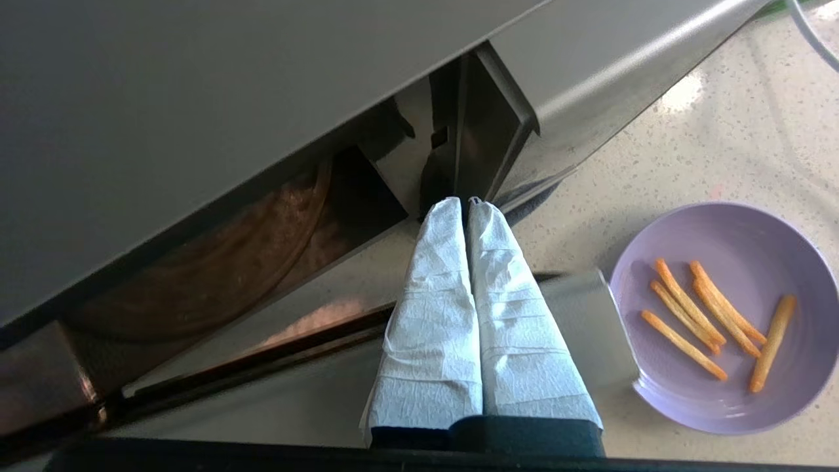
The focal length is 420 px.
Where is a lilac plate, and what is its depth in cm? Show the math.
Position in the image: (761, 261)
Opposite edges: (702, 204), (759, 430)
Apparent size = sqrt((759 - 702)^2 + (430 - 204)^2) = 233 px
True size ≈ 19.3 cm
Distance from the camera = focal length * true size / apparent size = 420 * 19.3 / 233 = 34.8 cm
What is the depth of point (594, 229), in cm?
39.1
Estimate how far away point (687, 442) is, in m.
0.373
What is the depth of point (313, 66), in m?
0.115
